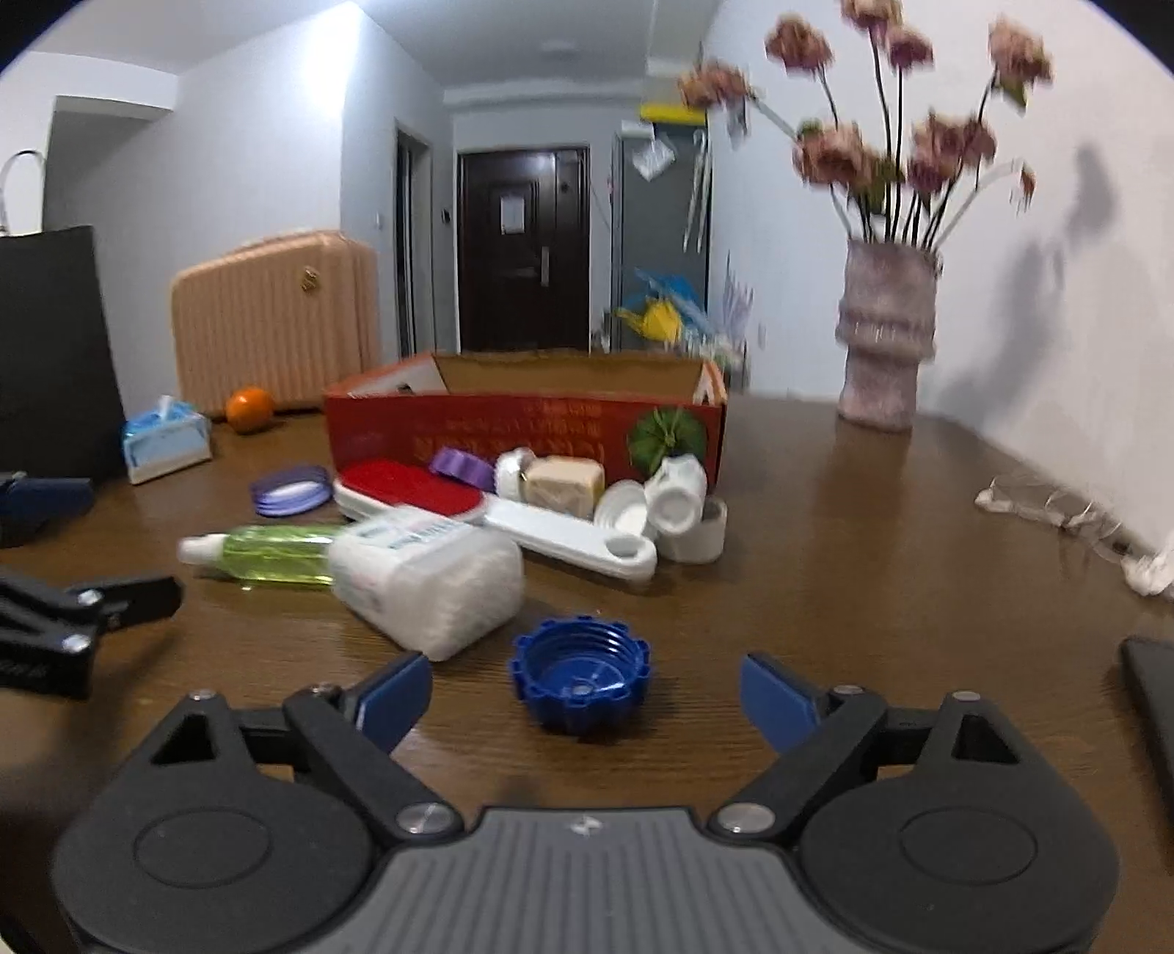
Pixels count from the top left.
Input: Check whether the blue lid at pixel x=580, y=674 measures more than 0.024 m from side to side.
Output: Yep
Input: Find the distance between the purple-rimmed lid at pixel x=450, y=461 and the camera. (in metres) A rough figure will do.
Output: 0.34
Input: What depth does the camera see the red cardboard box at, in metres? A rough figure will do.
Output: 0.39
Input: Tell me the distance between the purple-rimmed lid at pixel x=450, y=461 and the red cardboard box at pixel x=629, y=409. (in metres) A rough figure will do.
Output: 0.13
